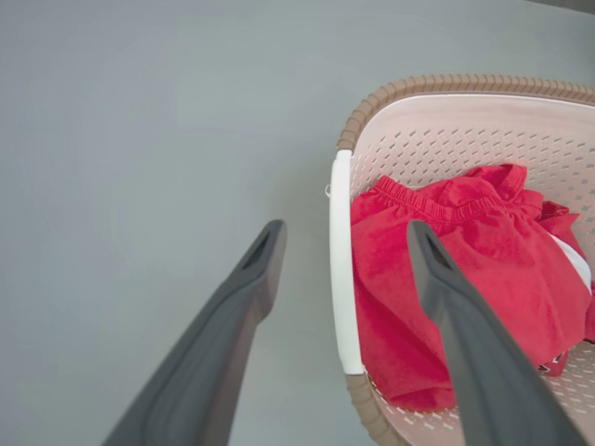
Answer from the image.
How far off is pixel (513,83) from whoever took this picture?
6.8 inches
Determine the distance from pixel (4,184) to pixel (583,43).
27.3 inches
In this picture, how far from the camera is pixel (188,126)?
12.1 inches
Determine the distance from pixel (188,126) to pixel (161,306).
6.7 inches
Identify whichever of pixel (4,184) and pixel (470,178) lies farther from the camera.
Pixel (4,184)
